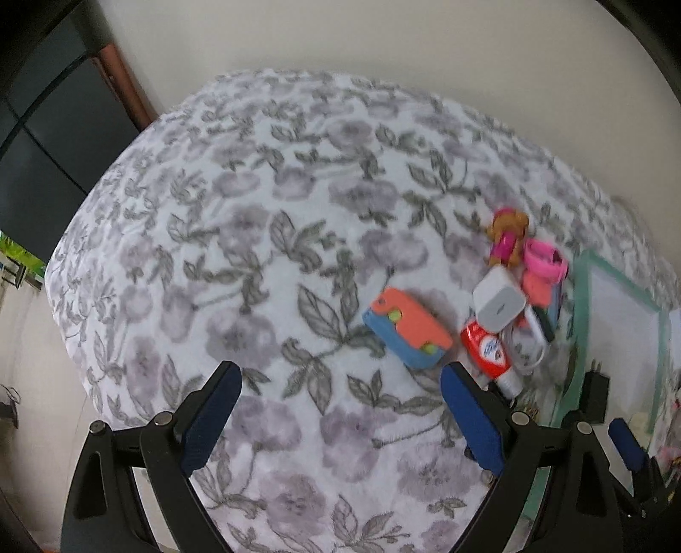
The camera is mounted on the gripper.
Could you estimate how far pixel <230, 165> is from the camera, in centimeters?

31.0 centimeters or so.

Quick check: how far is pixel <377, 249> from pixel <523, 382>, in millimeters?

I'd say 189 millimeters.

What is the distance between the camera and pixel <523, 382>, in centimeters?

18.6 centimeters or so.

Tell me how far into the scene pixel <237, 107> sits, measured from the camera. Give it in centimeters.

37.7 centimeters or so.

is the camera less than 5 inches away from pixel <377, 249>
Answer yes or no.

No

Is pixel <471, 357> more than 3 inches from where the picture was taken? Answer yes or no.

Yes

